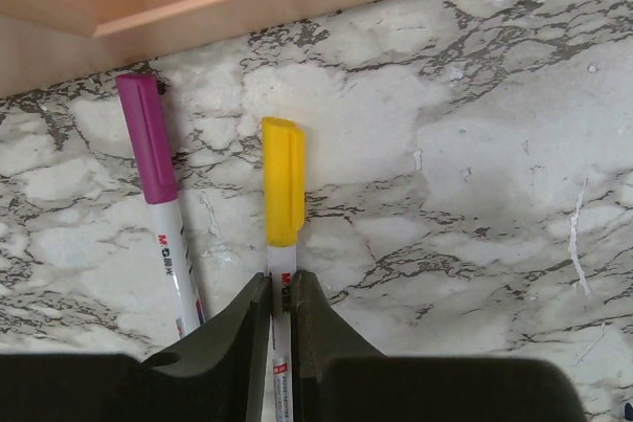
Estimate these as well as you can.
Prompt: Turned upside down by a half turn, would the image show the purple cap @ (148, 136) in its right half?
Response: Yes

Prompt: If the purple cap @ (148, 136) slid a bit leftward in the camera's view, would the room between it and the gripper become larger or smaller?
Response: Larger

